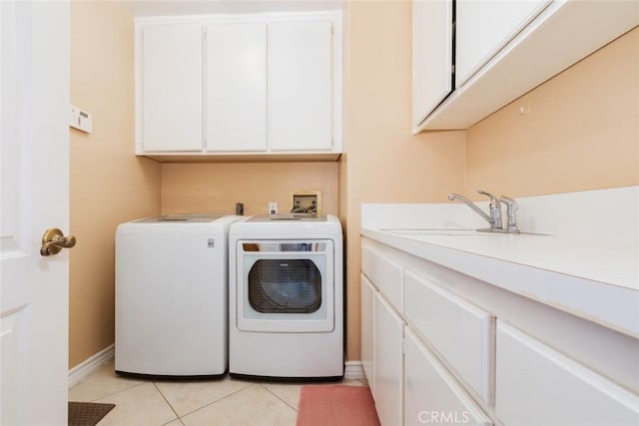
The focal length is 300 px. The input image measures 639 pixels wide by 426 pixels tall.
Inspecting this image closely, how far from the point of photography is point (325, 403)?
1.46m

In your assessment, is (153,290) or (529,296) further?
(153,290)

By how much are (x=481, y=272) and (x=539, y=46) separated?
784mm

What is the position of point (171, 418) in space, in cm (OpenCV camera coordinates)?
(-67, 93, 137)

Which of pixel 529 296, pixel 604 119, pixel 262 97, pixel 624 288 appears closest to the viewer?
pixel 624 288

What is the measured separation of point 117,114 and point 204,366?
1.64 meters

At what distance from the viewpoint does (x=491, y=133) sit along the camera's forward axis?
148cm

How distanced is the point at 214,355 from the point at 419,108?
171cm

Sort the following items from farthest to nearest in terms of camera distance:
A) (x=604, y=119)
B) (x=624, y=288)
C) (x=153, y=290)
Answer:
1. (x=153, y=290)
2. (x=604, y=119)
3. (x=624, y=288)

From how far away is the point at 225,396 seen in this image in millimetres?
1528

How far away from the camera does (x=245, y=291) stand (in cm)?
166

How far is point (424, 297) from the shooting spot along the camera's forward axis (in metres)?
0.73

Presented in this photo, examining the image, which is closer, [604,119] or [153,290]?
[604,119]

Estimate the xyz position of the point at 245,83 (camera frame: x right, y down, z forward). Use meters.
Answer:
(-0.51, -0.88, 2.06)

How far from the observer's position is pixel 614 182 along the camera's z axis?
0.87 m

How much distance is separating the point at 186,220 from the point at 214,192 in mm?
698

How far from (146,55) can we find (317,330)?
7.00 ft

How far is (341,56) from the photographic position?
2.03 meters

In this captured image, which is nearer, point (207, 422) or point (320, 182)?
point (207, 422)

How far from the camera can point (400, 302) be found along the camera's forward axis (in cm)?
92

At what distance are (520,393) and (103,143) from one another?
2.22 metres

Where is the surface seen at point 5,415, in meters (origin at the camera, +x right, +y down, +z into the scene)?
(-0.63, 0.41, 0.60)

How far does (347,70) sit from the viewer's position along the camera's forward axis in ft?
5.71
